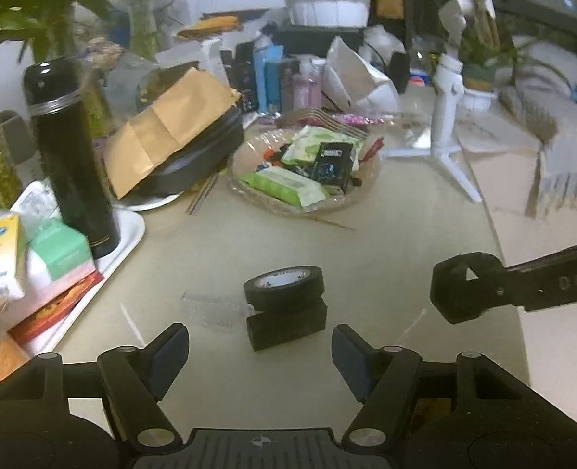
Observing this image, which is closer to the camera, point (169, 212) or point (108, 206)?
point (108, 206)

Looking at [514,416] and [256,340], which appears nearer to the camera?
[514,416]

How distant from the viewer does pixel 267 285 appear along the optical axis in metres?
0.318

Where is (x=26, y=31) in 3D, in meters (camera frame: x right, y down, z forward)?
(-0.288, -0.236, 0.273)

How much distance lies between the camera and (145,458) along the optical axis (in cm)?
5.0

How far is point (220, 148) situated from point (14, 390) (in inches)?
18.91

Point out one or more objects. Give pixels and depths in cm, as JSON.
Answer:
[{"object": "white tray", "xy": [129, 236], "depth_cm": 41.9}, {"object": "brown envelope", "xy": [167, 131], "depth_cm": 44.1}, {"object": "black flask", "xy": [71, 159], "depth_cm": 32.6}, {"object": "small black block", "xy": [287, 325], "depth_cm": 29.6}, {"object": "white tripod stand", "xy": [446, 121], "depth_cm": 51.9}]

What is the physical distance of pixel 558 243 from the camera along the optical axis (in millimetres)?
1089

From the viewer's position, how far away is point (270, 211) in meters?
0.473

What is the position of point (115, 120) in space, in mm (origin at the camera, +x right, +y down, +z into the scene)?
(-303, -207, 560)

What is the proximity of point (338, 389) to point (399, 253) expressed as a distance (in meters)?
0.189

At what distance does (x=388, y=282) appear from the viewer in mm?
366

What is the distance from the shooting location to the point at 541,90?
4.337 feet

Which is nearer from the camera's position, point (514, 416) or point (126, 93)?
point (514, 416)

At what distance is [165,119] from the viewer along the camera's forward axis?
45.0 centimetres

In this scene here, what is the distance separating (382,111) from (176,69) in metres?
0.408

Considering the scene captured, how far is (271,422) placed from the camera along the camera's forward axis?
0.815 ft

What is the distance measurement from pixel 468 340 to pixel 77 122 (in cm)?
45.1
